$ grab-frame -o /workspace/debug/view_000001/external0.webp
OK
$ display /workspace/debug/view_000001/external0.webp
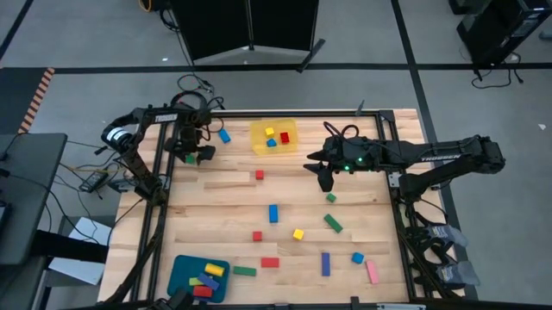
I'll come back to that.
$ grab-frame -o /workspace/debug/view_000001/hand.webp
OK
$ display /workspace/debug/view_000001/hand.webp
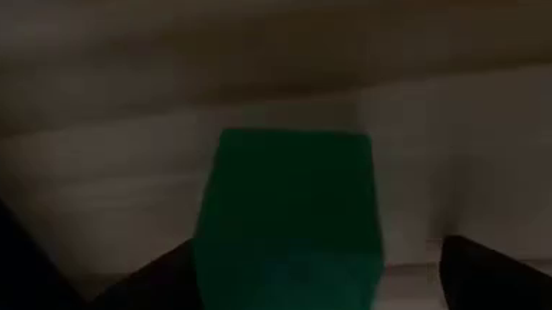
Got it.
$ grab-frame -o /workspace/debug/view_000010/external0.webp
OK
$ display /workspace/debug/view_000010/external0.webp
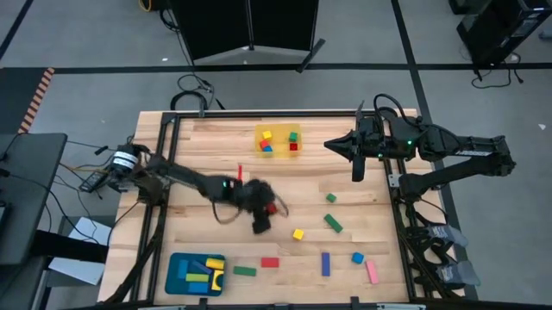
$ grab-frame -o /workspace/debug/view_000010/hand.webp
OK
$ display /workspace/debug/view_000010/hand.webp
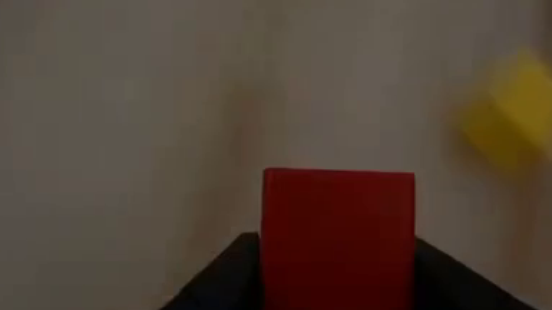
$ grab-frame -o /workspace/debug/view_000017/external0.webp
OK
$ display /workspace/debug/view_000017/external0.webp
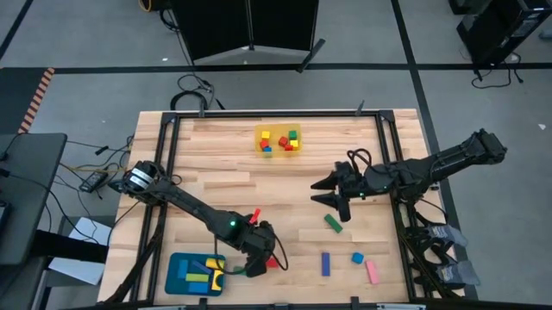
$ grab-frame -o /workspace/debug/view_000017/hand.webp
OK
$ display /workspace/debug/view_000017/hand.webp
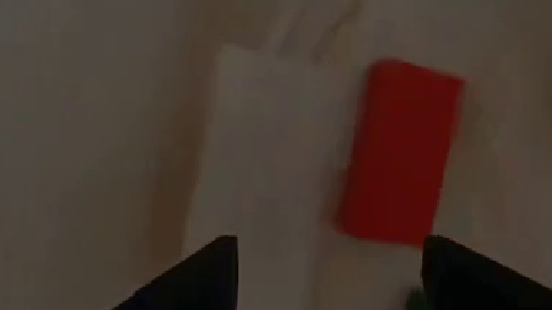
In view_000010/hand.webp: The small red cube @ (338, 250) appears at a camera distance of 0.085 m.
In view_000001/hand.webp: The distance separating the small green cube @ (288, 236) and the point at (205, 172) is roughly 0.029 m.
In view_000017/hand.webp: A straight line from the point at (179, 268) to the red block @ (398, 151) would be 0.092 m long.
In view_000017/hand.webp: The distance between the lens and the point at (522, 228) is 0.176 m.
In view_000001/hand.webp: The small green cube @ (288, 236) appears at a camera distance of 0.070 m.
